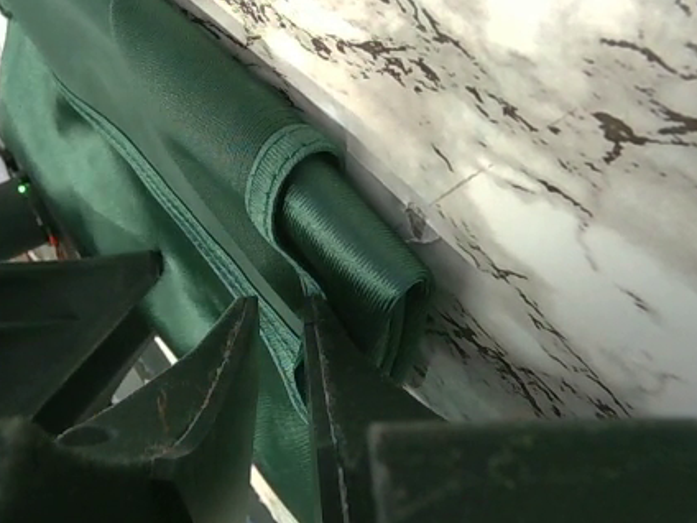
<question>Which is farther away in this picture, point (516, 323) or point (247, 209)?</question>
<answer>point (247, 209)</answer>
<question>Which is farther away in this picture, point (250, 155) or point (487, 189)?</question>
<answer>point (250, 155)</answer>
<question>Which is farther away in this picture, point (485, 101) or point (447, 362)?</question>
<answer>point (447, 362)</answer>
